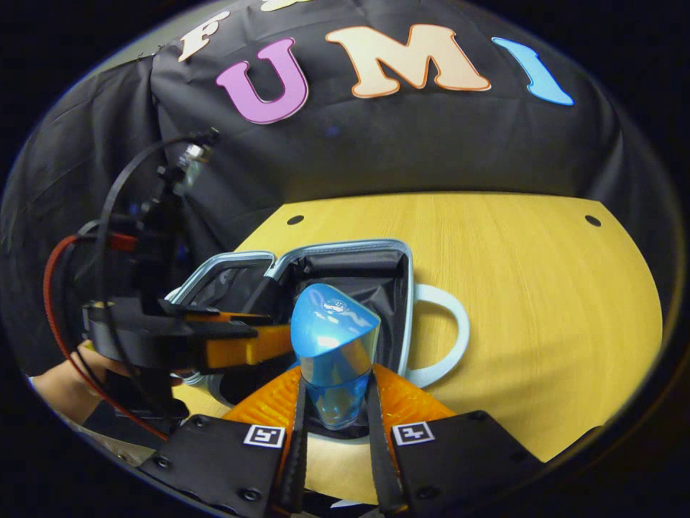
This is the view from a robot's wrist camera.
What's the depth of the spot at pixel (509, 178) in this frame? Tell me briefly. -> I'd say 49.8 cm.
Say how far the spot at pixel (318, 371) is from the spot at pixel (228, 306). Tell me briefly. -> The distance is about 35.7 cm.
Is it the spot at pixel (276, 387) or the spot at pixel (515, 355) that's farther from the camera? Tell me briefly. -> The spot at pixel (515, 355) is more distant.
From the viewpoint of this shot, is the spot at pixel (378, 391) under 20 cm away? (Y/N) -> Y
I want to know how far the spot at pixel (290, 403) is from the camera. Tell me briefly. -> Close to 8.7 cm.
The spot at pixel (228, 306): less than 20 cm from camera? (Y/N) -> N
